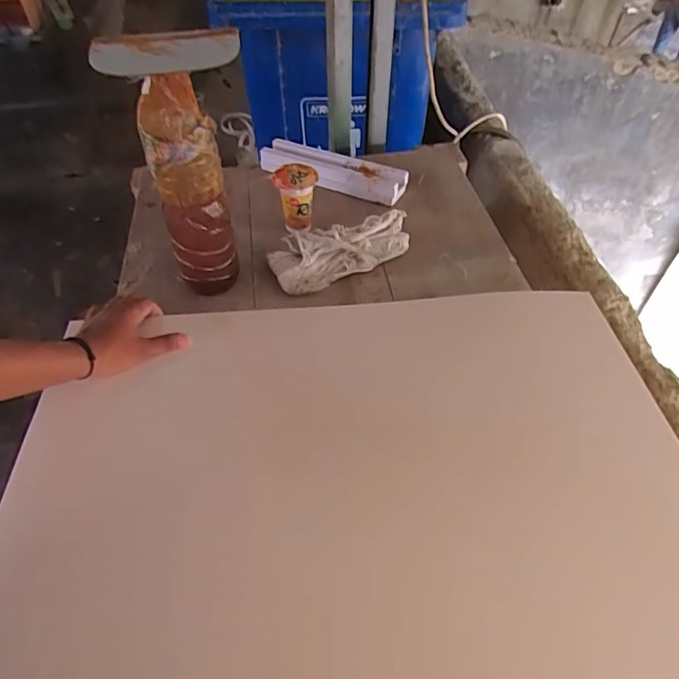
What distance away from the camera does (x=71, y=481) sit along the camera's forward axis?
0.555 meters

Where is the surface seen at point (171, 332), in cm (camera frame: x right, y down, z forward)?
(-21.0, -0.9, 63.5)

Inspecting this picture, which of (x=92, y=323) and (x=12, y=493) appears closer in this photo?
(x=12, y=493)

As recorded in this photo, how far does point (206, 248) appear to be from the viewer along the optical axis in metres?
0.674

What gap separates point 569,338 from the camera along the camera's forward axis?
66.3cm

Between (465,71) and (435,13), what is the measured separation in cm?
82.3

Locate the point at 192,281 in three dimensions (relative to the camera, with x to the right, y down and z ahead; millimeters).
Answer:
(-218, -85, 749)

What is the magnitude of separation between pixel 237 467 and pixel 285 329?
178 millimetres

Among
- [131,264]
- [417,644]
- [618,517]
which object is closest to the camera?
[417,644]

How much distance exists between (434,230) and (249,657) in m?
0.660

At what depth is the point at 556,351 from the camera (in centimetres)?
66.3

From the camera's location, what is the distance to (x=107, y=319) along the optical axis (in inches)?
23.94

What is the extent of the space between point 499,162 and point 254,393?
1.124 metres

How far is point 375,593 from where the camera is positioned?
55.4 centimetres

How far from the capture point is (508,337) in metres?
0.670

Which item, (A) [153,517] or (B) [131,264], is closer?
(A) [153,517]

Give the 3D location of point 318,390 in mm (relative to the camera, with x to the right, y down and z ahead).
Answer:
(-25, 61, 602)

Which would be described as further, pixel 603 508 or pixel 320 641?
pixel 603 508

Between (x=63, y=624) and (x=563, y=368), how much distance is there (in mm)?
642

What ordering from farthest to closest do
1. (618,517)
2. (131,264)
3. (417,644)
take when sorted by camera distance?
1. (131,264)
2. (618,517)
3. (417,644)

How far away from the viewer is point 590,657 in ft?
1.670

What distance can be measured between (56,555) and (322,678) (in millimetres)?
306

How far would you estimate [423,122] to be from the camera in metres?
1.457
